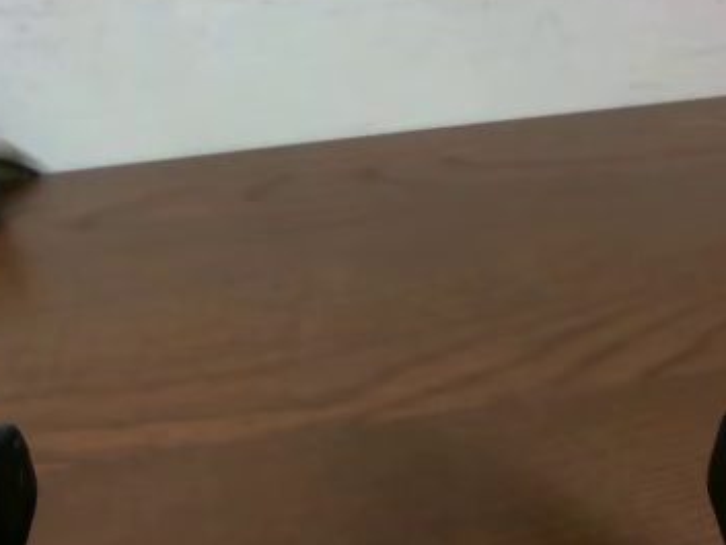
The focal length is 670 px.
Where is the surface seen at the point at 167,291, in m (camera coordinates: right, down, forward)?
(-0.124, 0.011, 0.425)

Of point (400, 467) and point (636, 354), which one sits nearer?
point (400, 467)

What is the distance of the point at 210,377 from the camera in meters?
0.356

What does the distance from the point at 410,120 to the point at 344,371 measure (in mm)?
314

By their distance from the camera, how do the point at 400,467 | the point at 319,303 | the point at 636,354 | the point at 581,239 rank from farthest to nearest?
1. the point at 581,239
2. the point at 319,303
3. the point at 636,354
4. the point at 400,467

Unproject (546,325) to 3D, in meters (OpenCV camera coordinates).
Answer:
(0.102, 0.029, 0.374)

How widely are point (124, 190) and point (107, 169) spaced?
5.1cm

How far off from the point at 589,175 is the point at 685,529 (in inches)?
12.37

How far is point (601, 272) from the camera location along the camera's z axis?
41.4 cm

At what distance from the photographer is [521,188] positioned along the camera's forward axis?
0.512m

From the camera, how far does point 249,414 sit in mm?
331

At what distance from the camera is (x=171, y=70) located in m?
0.545

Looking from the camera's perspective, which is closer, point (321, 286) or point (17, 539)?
point (17, 539)

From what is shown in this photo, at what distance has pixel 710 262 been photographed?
416mm

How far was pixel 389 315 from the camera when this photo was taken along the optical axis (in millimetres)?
391

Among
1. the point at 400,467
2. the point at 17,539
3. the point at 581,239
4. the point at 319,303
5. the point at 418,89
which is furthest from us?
the point at 418,89

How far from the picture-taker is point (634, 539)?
10.41 inches

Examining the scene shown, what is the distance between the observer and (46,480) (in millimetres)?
306

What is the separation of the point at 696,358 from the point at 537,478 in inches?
4.69

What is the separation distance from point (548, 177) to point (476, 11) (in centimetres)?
15.8

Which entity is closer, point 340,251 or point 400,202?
point 340,251

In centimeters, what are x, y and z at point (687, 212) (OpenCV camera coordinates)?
(22.9, -4.2, 46.7)
